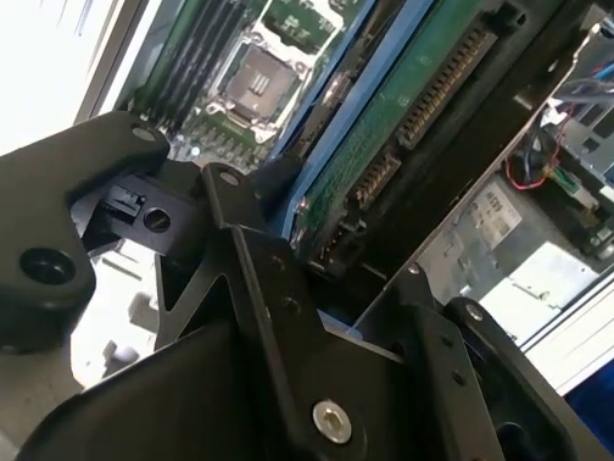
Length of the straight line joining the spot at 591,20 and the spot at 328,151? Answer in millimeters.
I'd say 66 millimeters.
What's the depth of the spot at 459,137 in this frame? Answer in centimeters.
10.3 centimeters, roughly.
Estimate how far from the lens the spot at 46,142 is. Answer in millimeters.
Maybe 90 millimeters.
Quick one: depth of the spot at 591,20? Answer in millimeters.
That's 89 millimeters.
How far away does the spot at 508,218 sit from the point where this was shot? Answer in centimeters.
I'd say 43.3 centimeters.
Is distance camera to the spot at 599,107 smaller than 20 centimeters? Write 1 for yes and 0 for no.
0
